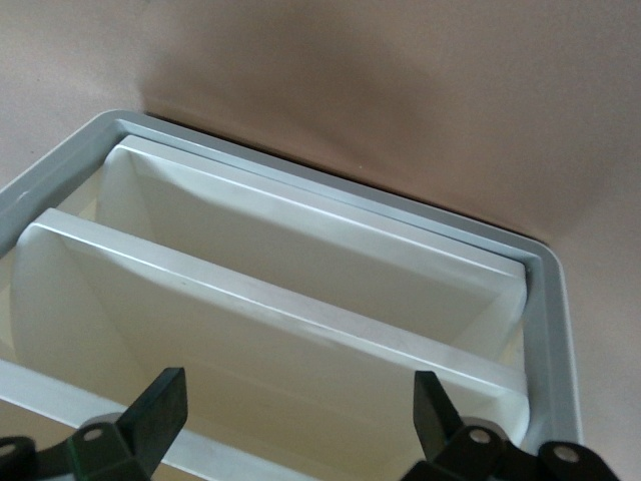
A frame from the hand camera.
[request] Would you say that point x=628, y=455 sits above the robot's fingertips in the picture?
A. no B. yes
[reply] A.
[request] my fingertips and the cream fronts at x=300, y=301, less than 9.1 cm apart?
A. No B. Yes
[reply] B.
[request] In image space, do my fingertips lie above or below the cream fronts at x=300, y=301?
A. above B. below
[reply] B.
